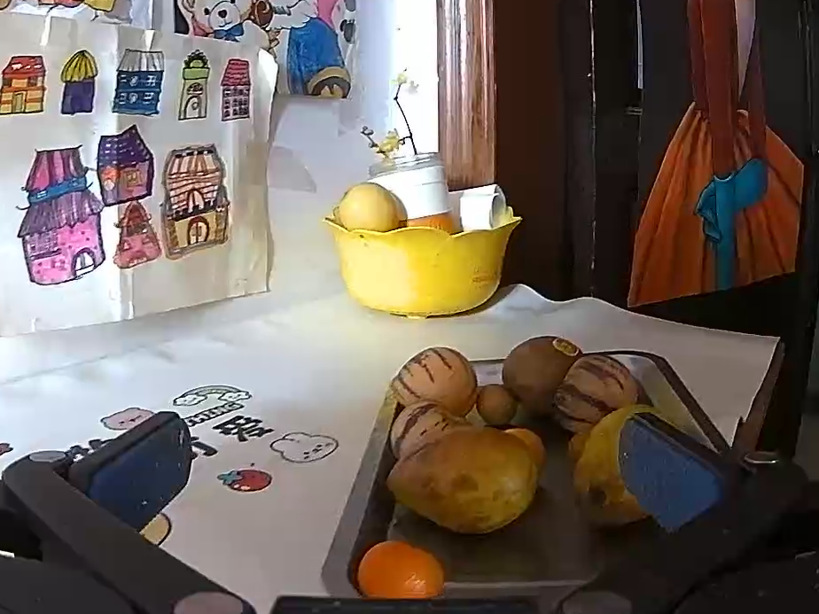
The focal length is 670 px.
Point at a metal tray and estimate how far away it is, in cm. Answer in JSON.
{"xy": [552, 549], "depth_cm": 27.9}
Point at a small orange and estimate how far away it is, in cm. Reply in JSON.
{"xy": [394, 570], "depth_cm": 23.4}
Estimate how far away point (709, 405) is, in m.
0.442
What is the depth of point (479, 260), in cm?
65.5
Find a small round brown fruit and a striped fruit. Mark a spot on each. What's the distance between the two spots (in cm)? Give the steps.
Small round brown fruit: at (537, 361), depth ≈ 41.5 cm
Striped fruit: at (439, 374), depth ≈ 41.3 cm
Difference across the image ≈ 6.4 cm
Depth difference = 41.5 − 41.3 = 0.2 cm
Straight-line distance = √(difference across the image² + depth difference²) = √(6.4² + 0.2²) = 6.4 cm
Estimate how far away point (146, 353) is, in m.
0.557
